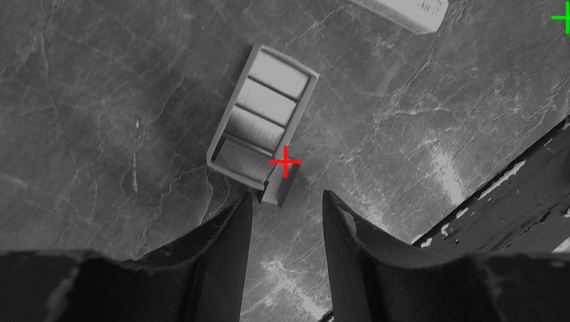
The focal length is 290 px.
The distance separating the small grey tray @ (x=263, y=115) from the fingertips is 4.4 cm.
